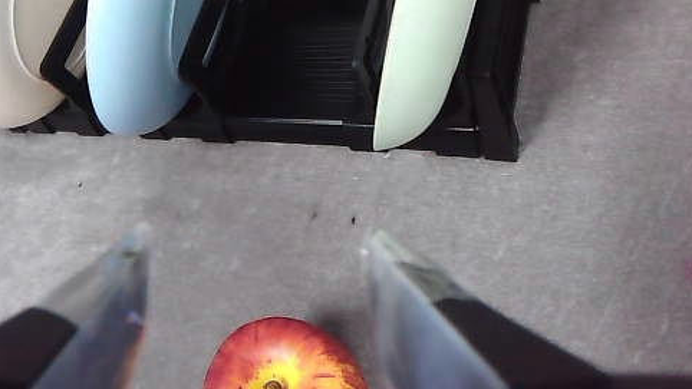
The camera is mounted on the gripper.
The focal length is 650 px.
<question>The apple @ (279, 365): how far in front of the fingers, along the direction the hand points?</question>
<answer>0.106 m</answer>
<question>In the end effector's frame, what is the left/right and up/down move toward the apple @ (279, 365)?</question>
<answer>0.009 m to the right, 0.125 m down</answer>
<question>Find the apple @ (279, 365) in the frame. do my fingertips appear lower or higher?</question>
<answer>higher</answer>
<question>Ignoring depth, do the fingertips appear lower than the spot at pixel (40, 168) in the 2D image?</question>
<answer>yes</answer>
